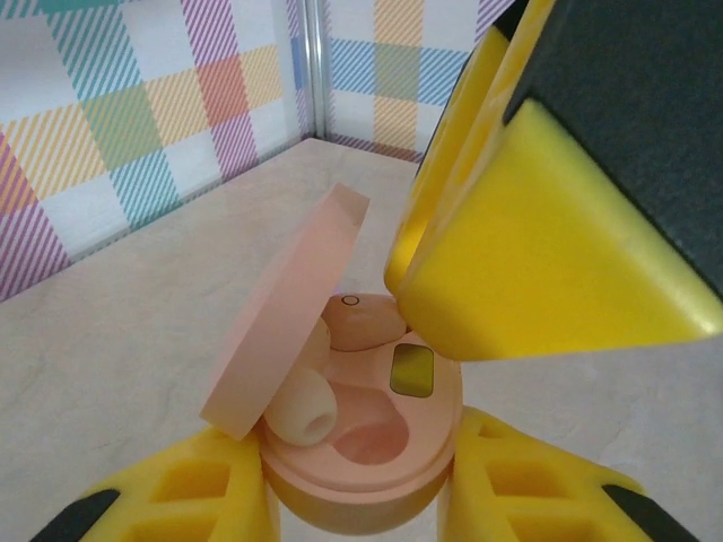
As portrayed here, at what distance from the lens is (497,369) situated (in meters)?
0.396

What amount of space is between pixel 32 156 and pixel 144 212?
0.156 m

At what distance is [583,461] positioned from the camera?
67 mm

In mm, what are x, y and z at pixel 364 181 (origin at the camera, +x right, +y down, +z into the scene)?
(14, -143, 696)

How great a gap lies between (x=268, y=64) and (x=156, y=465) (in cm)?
78.7

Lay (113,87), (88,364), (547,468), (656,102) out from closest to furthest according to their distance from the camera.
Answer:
(656,102) < (547,468) < (88,364) < (113,87)

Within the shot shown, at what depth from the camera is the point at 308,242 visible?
0.064 metres

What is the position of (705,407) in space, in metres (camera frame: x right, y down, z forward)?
(0.288, 0.111, 0.360)

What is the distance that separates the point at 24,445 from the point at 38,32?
1.350ft

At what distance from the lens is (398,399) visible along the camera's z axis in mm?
83

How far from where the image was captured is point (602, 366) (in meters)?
0.396

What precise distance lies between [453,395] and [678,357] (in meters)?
0.426

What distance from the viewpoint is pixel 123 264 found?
0.535 metres

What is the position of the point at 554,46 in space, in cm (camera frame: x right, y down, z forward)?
(2.0, -2.3, 4.4)

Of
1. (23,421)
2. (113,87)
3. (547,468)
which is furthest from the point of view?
(113,87)

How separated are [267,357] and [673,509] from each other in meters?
0.361

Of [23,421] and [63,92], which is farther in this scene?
[63,92]

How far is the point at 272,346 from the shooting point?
6.1 cm

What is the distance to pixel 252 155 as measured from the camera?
0.774m

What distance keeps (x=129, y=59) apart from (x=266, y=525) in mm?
626

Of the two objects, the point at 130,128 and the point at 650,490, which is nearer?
the point at 650,490

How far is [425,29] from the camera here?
0.699m

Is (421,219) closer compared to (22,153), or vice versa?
(421,219)
